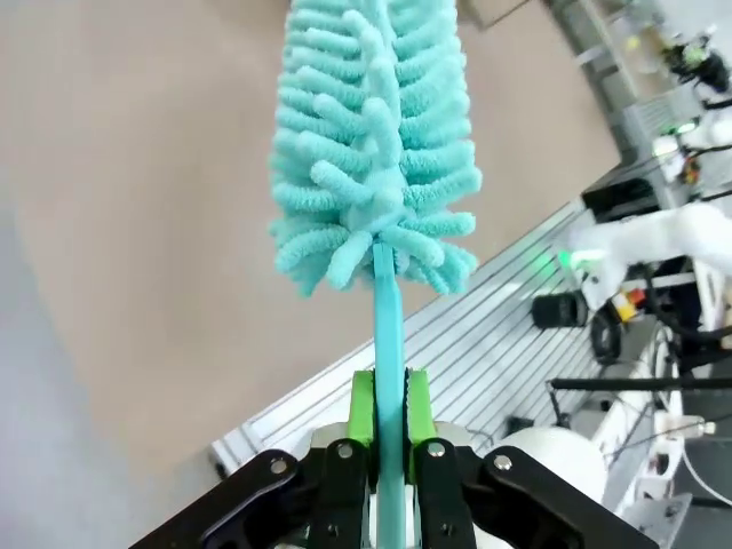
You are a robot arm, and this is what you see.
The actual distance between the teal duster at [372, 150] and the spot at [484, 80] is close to 26 in.
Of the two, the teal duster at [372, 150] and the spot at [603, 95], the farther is the spot at [603, 95].
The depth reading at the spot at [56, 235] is 13 in.
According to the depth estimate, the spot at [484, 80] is 26 in from the camera.
